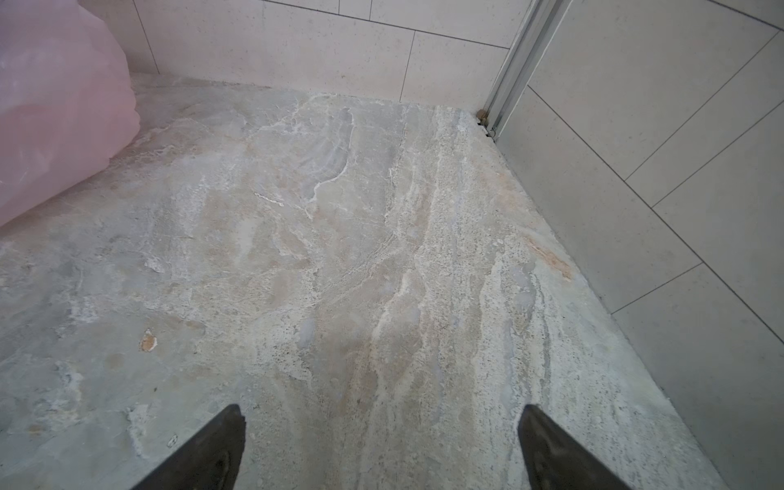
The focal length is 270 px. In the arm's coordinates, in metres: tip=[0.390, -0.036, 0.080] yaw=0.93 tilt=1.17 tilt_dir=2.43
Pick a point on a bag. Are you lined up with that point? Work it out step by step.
Bag: pixel (55, 106)
Where the gripper would land, going straight down: (353, 451)
Offset right in the picture ≈ -0.210 m
Offset up in the picture ≈ 0.168 m
Picture right, in the arm's axes = (cos(yaw), sin(yaw)) = (cos(0.93), sin(0.93)) = (0.598, 0.802)
Picture up, in the arm's axes = (-sin(yaw), cos(yaw)) = (-0.802, 0.598)
Move = offset right · picture right + offset up · picture up = -0.210 · (0.598, 0.802) + 0.168 · (-0.802, 0.598) = (-0.260, -0.068) m
New position = tip + move = (0.390, -0.036) + (-0.260, -0.068) = (0.130, -0.104) m
Length of the move = √((-0.260)² + (-0.068)²) = 0.269 m
Lined up (within 0.02 m)? 0.269 ≥ 0.02, so no
